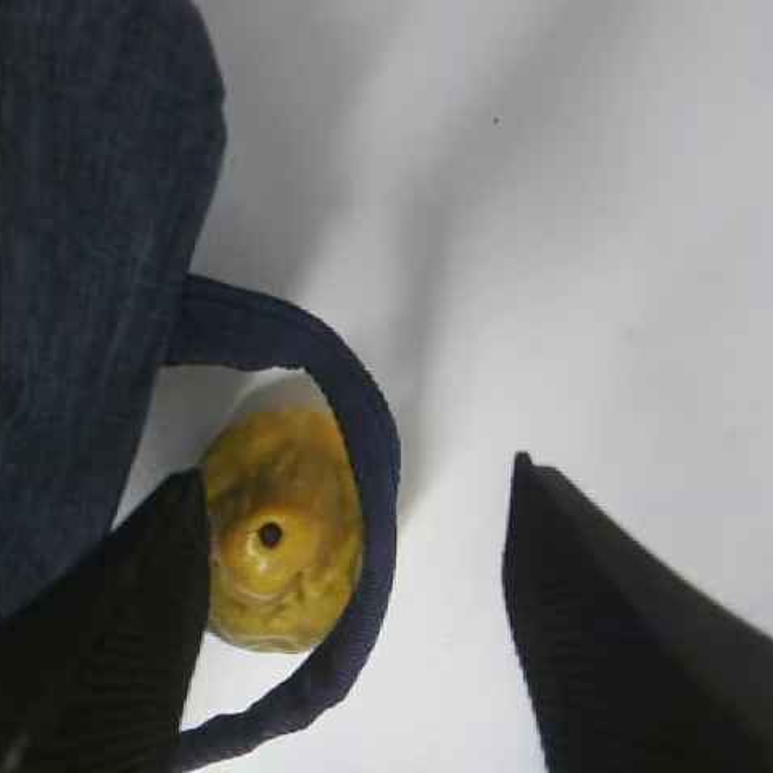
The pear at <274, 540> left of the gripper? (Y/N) Y
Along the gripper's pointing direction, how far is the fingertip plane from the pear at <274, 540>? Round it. Estimated 6 cm.
